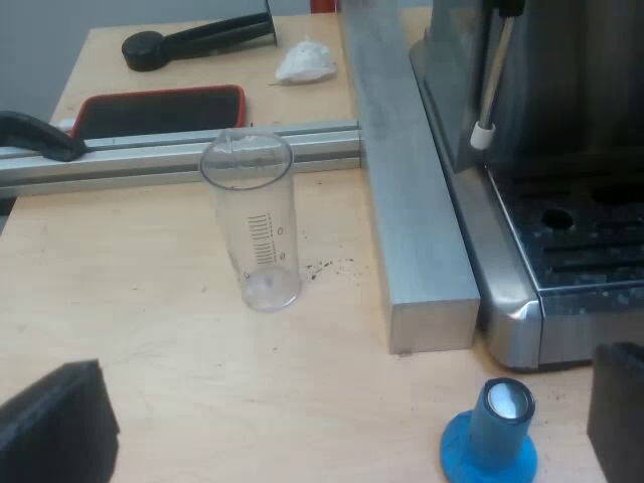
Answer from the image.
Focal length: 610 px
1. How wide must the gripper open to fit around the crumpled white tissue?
Roughly 5.1 centimetres.
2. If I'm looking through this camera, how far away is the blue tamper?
29.3 centimetres, roughly.
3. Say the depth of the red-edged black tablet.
Roughly 55.3 centimetres.
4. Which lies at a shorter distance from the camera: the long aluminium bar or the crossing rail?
The long aluminium bar is nearer the lens.
